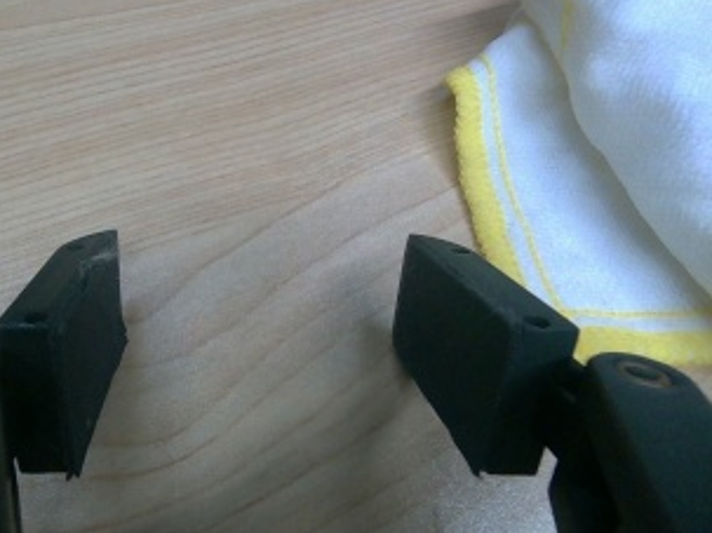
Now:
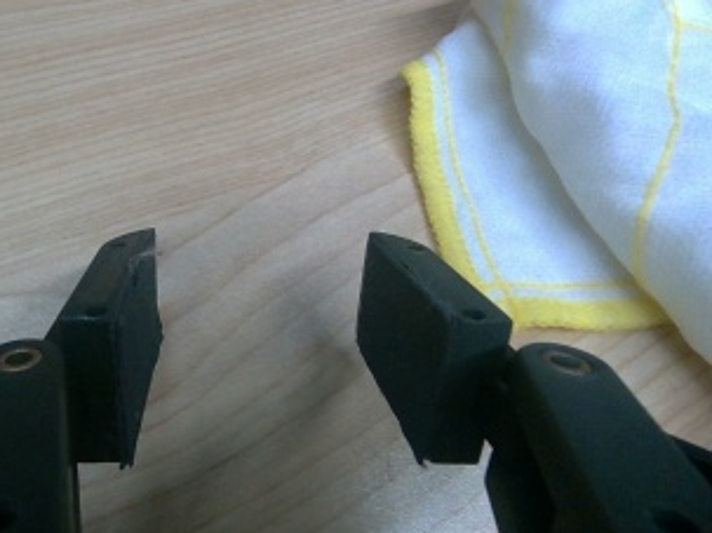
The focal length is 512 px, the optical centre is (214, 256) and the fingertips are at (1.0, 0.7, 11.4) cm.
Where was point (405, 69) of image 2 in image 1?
[450, 76]
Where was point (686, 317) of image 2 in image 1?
out of view
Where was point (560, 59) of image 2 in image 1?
[628, 62]
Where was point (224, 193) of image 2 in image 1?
[253, 209]
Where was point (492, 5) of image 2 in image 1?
[546, 6]
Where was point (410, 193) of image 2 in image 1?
[455, 210]
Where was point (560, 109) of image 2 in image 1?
[628, 116]
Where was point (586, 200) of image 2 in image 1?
[660, 218]
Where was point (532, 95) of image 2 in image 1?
[594, 101]
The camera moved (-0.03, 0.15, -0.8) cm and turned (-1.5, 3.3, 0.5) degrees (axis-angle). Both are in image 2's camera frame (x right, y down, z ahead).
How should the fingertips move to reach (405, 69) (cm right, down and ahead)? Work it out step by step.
In image 1: (450, 76)
Lens distortion: small
With the camera's turn undone = (450, 76) rotated by (1.5, -3.3, -0.5) degrees = (416, 63)
Parallax in x = 416 − 405 = 11 px
Pixels from centre = 416 − 214 = 202 px
Depth = (focal length × move right − pixels from centre × move ahead) ÷ parallax = (512 × (-0.03) − 202 × (-0.8)) ÷ 11 = (-15.36 − (-161.6)) ÷ 11 = 146.24 ÷ 11 = 13.3 cm
Right of the camera = (x − centre x) × depth ÷ focal length = (405 − 214) × 13.3 ÷ 512 = 5.0 cm
Down from the camera = (y − centre y) × depth ÷ focal length = (69 − 256) × 13.3 ÷ 512 = -4.9 cm
From the fingertips = (right, down, depth) − fingertips = (5.0, -4.9, 13.3) − (1.0, 0.7, 11.4) = (4.0, -5.6, 1.9) cm
Between the fingers? no
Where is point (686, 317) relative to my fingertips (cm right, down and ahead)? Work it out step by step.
In image 1: out of view, so can't triangulate
Depth ≈ 10.8 cm
Right of the camera = (x − centre x) × depth ÷ focal length = (686 − 214) × 10.8 ÷ 512 = 10.0 cm
Down from the camera = (y − centre y) × depth ÷ focal length = (317 − 256) × 10.8 ÷ 512 = 1.3 cm
From the fingertips = (right, down, depth) − fingertips = (10.0, 1.3, 10.8) − (1.0, 0.7, 11.4) = (9.0, 0.6, -0.6) cm
Between the fingers? no
